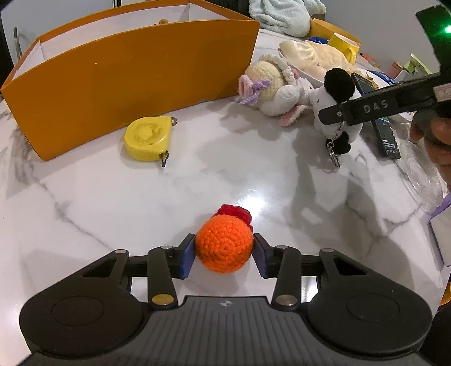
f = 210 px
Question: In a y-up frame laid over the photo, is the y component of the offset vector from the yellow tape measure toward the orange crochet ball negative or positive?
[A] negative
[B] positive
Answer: A

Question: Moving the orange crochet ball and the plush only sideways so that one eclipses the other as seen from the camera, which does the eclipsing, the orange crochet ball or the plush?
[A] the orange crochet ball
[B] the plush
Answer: A

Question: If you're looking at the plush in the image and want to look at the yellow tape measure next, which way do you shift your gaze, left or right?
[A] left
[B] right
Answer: A

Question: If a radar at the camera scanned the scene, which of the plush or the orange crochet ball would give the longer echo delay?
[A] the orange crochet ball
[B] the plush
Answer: B

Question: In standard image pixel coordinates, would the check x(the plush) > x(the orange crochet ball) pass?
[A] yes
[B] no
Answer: A

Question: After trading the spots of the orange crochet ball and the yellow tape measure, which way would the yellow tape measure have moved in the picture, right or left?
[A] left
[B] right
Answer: B

